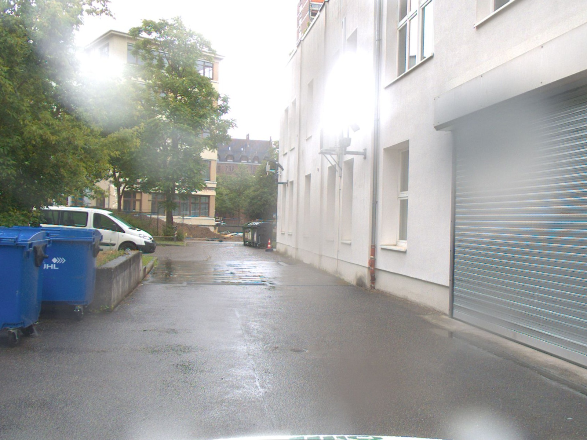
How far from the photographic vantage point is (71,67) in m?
12.7

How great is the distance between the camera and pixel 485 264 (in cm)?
940

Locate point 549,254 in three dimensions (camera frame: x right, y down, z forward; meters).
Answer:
(3.34, 0.43, 7.68)

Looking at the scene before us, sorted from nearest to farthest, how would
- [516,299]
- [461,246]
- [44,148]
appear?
[516,299] < [461,246] < [44,148]

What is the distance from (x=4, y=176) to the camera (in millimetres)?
11511

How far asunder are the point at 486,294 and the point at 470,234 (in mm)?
1102

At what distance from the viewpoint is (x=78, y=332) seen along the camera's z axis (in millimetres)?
8195

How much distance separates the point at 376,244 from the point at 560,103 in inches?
301

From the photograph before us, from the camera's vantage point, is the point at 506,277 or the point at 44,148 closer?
the point at 506,277

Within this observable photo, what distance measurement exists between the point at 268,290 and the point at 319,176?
7135 mm

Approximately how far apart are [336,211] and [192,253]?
11100 millimetres

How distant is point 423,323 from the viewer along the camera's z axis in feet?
32.0

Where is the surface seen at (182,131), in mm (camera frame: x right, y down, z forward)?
(-7146, -5430, 38340)

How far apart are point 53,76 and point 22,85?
729 mm

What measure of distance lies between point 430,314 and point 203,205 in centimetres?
6398

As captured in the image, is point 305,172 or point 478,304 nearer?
point 478,304

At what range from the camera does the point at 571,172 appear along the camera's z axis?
23.9 ft

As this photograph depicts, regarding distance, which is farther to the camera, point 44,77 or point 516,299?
point 44,77

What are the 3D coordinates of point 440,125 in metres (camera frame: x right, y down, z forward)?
(2.57, -1.56, 10.29)

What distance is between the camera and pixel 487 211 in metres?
9.24

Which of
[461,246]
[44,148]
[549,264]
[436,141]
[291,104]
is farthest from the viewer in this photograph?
[291,104]

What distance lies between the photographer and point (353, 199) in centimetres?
1767

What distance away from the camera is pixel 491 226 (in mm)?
9201
